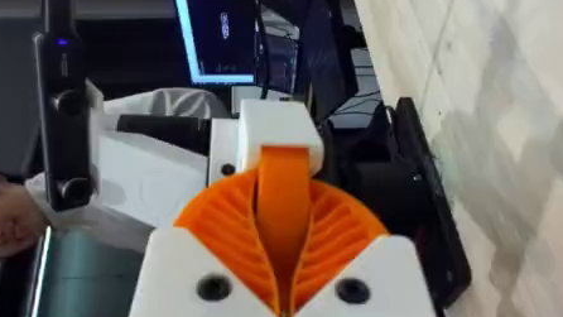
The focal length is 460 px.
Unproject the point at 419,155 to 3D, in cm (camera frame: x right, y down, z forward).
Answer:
(12.5, -0.2, 42.3)

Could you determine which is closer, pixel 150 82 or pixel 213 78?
pixel 213 78

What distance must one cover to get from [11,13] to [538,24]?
3.937 m

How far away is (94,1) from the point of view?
11.494ft

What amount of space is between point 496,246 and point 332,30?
665 millimetres

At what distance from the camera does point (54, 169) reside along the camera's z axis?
0.308 m

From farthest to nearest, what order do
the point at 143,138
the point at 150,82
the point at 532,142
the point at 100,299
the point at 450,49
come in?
the point at 150,82 > the point at 100,299 > the point at 450,49 > the point at 143,138 > the point at 532,142

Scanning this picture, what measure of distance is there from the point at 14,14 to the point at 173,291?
3996mm

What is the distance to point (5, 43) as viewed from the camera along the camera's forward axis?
10.910 feet

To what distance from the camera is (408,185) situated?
404 millimetres

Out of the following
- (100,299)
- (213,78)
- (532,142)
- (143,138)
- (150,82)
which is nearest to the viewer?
(532,142)

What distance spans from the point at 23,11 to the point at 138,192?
3.774 meters

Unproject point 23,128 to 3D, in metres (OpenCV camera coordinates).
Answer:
(-1.676, -0.197, 2.954)

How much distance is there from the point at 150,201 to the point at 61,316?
3129 mm

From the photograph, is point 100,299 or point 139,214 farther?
point 100,299

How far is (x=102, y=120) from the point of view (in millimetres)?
310

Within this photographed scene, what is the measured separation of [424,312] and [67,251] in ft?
11.396

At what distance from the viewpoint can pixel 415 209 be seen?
1.310ft

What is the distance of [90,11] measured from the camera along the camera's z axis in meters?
3.590

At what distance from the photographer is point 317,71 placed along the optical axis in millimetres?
1075

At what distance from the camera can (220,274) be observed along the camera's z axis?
127 mm

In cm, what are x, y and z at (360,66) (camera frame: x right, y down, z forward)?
(15.2, -17.8, 90.2)
